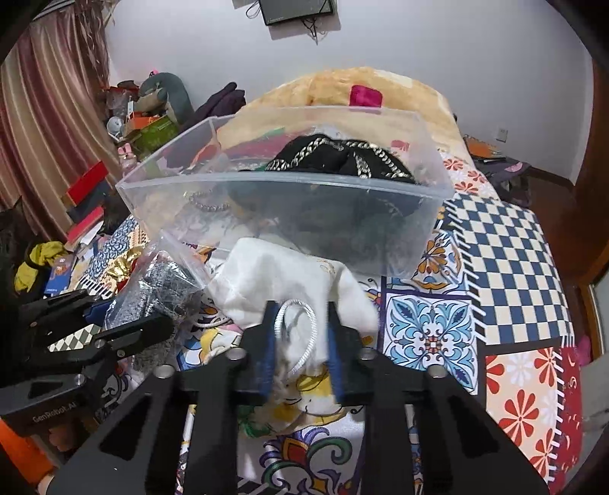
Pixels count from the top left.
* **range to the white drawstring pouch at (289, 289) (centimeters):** 12
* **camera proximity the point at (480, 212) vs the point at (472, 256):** point at (472, 256)
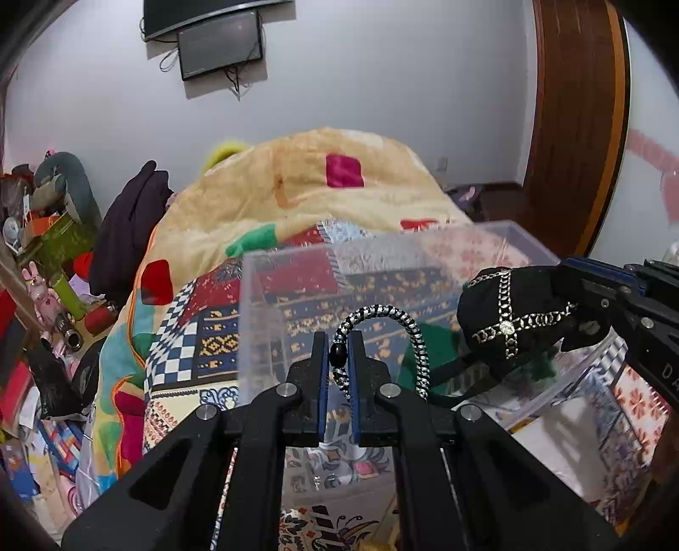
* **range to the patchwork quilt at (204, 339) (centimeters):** 21
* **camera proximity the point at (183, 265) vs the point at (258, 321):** point at (258, 321)
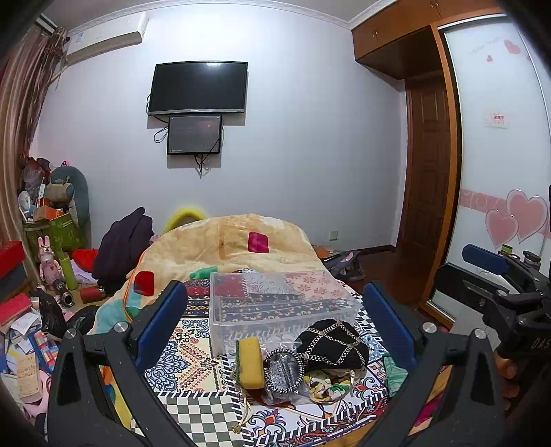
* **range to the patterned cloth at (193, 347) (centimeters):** 28
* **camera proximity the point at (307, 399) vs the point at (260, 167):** point at (307, 399)
